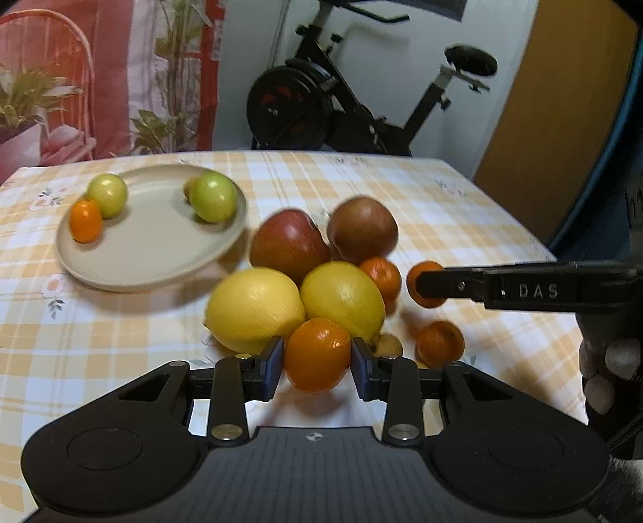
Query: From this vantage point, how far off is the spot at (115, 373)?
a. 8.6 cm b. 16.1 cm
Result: b.
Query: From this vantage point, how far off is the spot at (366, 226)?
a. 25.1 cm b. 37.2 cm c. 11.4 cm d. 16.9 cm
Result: a.
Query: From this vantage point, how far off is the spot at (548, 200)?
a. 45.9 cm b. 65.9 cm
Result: b.
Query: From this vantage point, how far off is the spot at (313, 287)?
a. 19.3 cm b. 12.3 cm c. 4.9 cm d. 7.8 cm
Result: a.
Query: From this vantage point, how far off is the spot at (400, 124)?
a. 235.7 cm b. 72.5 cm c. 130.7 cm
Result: c.
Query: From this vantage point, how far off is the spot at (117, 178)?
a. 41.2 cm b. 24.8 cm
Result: b.
